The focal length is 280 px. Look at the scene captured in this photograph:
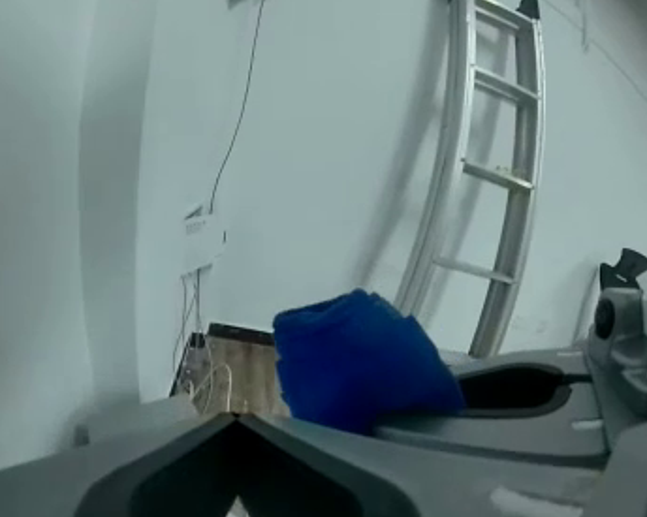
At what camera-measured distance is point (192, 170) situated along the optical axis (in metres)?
0.692

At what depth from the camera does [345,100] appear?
1089mm

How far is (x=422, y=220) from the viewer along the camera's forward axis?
1.132 meters

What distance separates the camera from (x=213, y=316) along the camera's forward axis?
1255 mm

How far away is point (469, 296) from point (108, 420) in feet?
5.314

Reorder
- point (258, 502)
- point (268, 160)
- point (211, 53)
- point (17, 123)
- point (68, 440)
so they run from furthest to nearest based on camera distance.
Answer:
point (268, 160) → point (211, 53) → point (68, 440) → point (17, 123) → point (258, 502)

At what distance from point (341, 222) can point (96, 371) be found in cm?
105.3

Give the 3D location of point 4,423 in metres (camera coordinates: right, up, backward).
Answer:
(-0.413, -0.235, -0.190)

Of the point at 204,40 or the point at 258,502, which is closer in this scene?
the point at 258,502

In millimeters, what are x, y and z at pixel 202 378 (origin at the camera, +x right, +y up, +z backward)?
(-470, -497, -1017)

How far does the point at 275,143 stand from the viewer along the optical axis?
108.2 cm

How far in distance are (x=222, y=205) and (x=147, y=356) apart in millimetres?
725

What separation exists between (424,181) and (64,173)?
1.289 meters

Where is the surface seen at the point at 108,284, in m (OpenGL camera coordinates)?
(-0.376, -0.046, -0.404)

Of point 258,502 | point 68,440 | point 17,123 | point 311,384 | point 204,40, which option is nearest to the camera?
point 258,502

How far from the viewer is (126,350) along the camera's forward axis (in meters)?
0.452

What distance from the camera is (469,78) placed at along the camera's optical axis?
3.094ft

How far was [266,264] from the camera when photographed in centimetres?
123.5

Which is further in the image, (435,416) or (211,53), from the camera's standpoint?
(211,53)

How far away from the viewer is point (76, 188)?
1.117 feet

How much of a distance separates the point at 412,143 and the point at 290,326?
125.6cm

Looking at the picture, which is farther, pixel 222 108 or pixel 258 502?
pixel 222 108

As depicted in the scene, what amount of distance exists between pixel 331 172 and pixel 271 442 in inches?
46.08
